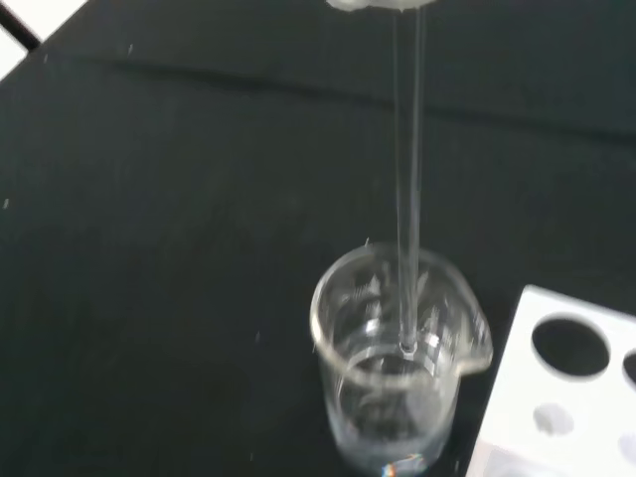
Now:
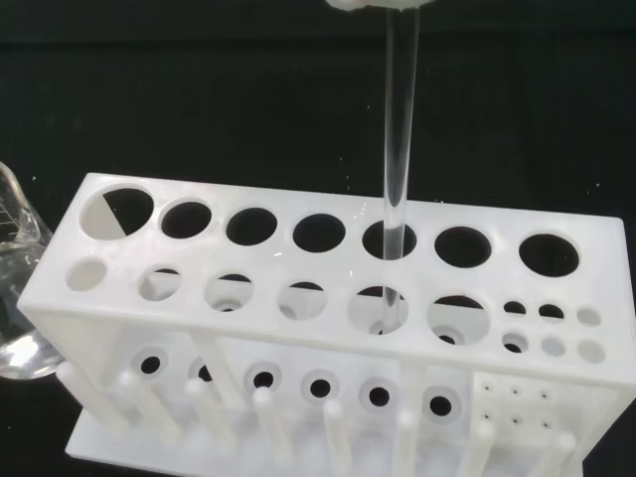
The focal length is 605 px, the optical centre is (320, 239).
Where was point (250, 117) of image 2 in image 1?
[592, 225]
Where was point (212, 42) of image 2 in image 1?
[541, 131]
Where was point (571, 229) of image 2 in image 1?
out of view
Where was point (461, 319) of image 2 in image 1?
out of view
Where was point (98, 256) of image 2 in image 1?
[561, 400]
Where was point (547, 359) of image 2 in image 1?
out of view
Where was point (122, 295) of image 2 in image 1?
[599, 457]
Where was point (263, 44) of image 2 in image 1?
[599, 143]
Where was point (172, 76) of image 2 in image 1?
[501, 161]
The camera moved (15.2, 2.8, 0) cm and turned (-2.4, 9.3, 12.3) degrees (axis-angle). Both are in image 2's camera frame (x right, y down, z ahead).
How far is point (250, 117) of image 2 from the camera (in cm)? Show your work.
Match in image 1: (592, 225)
Lens distortion: small
With the camera's turn undone = (592, 225) rotated by (2.4, -9.3, -12.3) degrees = (471, 157)
Parallax in x = 471 - 250 = 221 px
Pixels from centre = 471 - 320 = 151 px
Depth = (focal length * move right - pixels from centre * move ahead) / parallax = (605 * 15.2 - 151 * 0) / 221 = (9196 - 0) / 221 = 9196 / 221 = 41.6 cm
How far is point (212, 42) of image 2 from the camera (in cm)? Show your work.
Match in image 1: (541, 131)
Lens distortion: small
With the camera's turn undone = (541, 131) rotated by (2.4, -9.3, -12.3) degrees = (408, 77)
Parallax in x = 408 - 212 = 196 px
Pixels from centre = 408 - 320 = 88 px
Depth = (focal length * move right - pixels from centre * move ahead) / parallax = (605 * 15.2 - 88 * 0) / 196 = (9196 - 0) / 196 = 9196 / 196 = 46.9 cm
